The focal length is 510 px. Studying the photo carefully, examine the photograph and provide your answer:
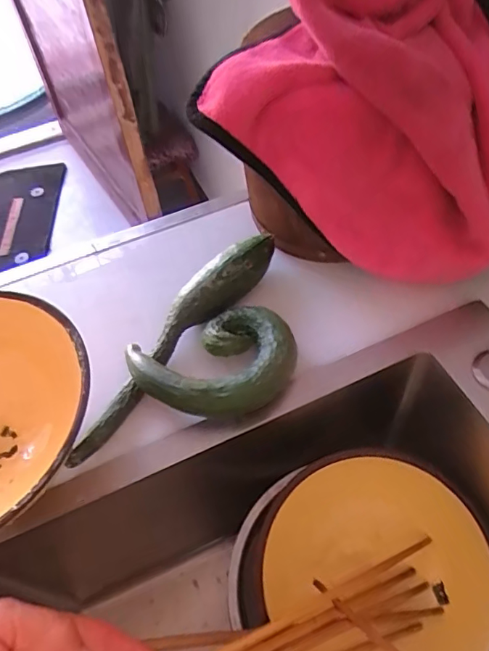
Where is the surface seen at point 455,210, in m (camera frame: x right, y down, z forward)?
(0.143, -0.078, 0.346)

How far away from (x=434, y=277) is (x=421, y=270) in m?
0.013

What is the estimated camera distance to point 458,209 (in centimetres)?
34.4

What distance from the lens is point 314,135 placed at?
352mm

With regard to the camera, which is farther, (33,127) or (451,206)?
(33,127)

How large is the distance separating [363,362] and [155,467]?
17.3cm

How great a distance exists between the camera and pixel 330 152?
1.164 feet

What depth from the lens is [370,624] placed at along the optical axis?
372 millimetres

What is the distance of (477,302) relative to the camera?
413 mm

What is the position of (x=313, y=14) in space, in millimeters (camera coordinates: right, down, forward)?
(44, -198, 322)

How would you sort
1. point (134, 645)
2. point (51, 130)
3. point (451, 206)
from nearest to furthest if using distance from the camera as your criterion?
1. point (134, 645)
2. point (451, 206)
3. point (51, 130)

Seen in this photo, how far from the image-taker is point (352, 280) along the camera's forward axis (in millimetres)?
449

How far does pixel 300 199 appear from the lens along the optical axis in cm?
38.4

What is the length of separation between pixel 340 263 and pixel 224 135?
0.538ft

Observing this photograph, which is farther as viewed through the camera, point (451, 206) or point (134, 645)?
point (451, 206)

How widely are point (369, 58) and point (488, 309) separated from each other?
21.5cm

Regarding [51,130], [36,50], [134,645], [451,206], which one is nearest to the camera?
[134,645]

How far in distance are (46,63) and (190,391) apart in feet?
6.066

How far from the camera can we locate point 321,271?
455 millimetres

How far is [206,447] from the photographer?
360mm

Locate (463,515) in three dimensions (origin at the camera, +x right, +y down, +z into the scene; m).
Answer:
(0.182, 0.158, 0.422)

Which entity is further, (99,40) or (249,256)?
(99,40)

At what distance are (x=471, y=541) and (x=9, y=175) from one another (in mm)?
2103
